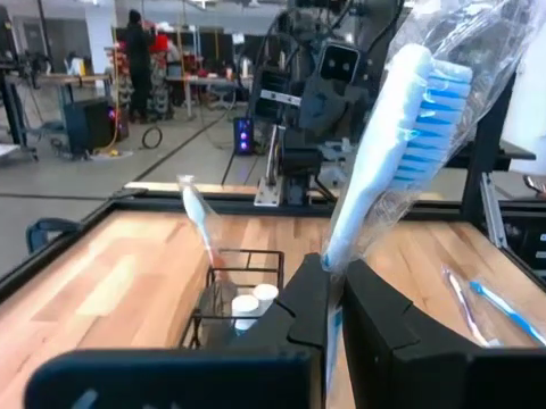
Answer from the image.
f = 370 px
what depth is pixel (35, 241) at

604 mm

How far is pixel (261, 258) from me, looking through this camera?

586 mm

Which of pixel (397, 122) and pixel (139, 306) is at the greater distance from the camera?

pixel (139, 306)

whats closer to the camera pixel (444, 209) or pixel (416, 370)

pixel (416, 370)

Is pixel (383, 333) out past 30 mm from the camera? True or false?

true

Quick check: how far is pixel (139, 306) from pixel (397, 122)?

459 mm

